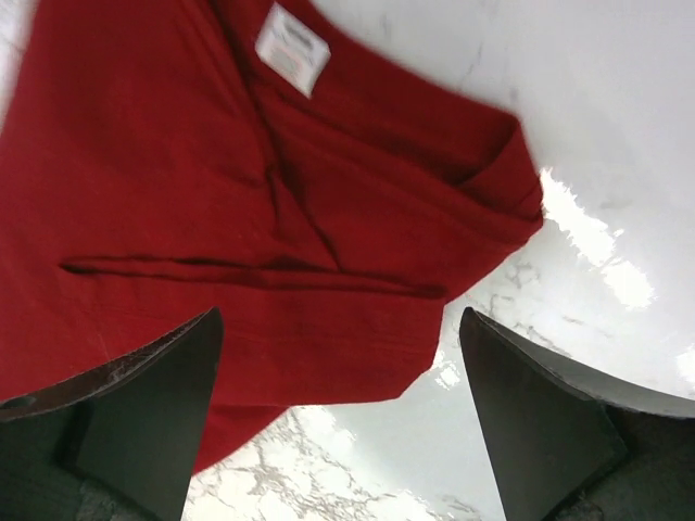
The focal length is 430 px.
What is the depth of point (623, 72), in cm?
14.4
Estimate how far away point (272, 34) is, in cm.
16.5
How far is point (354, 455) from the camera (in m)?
0.232
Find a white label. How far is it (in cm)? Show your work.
Pixel: (288, 46)
Opposite edges: (263, 27), (320, 72)
Apparent span = sqrt((320 - 263)^2 + (72 - 27)^2) = 73 px
Real span ≈ 2.8 cm
Depth = focal length * real span / apparent span = 430 * 2.8 / 73 = 16.5 cm
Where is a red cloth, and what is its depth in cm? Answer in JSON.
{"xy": [177, 185], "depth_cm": 19.0}
